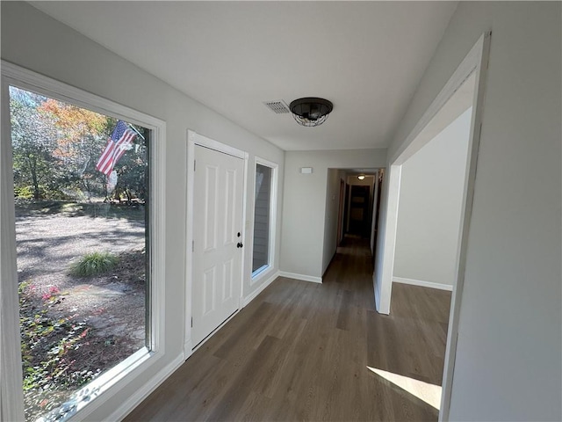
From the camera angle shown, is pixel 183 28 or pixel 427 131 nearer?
pixel 183 28

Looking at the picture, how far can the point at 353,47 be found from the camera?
49.1 inches

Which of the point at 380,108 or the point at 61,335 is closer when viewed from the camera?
the point at 61,335

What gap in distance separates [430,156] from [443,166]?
0.29m

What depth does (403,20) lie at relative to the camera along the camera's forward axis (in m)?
1.05

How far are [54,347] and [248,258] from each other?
213cm

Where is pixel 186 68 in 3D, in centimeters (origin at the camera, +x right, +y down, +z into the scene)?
(-63, -95, 154)

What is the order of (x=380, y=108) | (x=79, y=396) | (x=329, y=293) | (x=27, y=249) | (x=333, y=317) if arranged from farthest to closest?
(x=329, y=293) → (x=333, y=317) → (x=380, y=108) → (x=79, y=396) → (x=27, y=249)

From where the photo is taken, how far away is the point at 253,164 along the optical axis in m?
3.17

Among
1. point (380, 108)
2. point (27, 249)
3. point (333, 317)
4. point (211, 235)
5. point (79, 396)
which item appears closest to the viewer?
point (27, 249)

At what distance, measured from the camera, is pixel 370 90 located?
1.73 meters

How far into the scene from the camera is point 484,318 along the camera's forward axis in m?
0.67

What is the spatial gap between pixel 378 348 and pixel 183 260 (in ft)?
7.03

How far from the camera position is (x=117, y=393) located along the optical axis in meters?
1.56

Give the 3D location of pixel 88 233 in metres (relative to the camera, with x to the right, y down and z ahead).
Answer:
(-1.19, 0.14, 1.43)

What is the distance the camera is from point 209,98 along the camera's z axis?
6.61 ft

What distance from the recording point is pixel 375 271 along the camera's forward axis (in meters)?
4.14

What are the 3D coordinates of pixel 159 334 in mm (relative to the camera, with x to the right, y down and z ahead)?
(-979, 993, 1862)

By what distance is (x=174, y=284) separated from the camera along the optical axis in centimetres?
198

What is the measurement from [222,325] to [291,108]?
246 centimetres

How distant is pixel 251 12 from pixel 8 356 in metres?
1.91

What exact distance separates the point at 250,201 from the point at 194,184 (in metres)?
1.14

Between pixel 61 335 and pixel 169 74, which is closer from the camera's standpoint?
pixel 61 335
